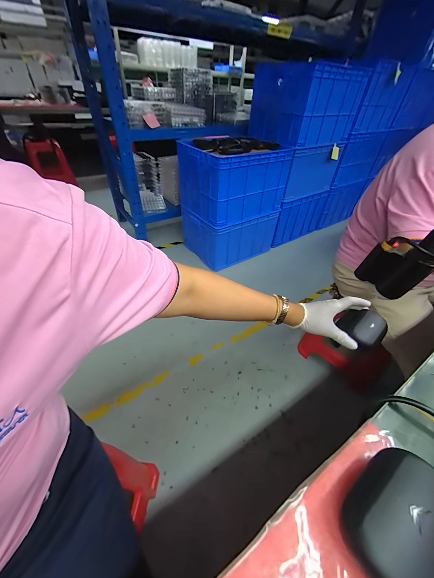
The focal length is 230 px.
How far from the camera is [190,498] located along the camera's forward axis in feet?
2.31

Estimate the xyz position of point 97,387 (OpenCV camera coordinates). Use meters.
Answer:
(-0.482, 0.398, 0.915)

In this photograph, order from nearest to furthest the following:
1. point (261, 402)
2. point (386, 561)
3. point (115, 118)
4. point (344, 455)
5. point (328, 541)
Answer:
1. point (386, 561)
2. point (328, 541)
3. point (344, 455)
4. point (261, 402)
5. point (115, 118)

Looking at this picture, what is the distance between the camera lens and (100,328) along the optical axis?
226 millimetres

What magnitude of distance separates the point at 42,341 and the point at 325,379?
104.5 cm

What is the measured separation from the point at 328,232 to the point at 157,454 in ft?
5.97

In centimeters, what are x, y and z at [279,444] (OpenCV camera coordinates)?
(22.1, 55.6, 81.0)

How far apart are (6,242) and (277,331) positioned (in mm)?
1140

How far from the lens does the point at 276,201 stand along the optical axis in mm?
1462

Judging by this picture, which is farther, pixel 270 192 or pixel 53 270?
pixel 270 192

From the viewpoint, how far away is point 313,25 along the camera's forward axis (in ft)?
4.36

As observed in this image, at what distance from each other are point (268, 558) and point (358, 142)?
2.03 m

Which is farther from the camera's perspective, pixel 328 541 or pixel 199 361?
pixel 199 361

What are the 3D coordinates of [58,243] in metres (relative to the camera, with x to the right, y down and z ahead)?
(-0.119, -0.034, 0.171)

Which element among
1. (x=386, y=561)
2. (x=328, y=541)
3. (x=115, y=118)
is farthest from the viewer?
(x=115, y=118)

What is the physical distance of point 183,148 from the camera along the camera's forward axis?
1.29 meters

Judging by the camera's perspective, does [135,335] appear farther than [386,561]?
Yes

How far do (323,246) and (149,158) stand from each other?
1494mm

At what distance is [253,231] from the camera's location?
1499 mm

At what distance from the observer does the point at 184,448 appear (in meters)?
0.81

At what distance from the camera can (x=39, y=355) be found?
0.583ft

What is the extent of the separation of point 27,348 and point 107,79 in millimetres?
1463

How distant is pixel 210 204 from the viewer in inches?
50.77
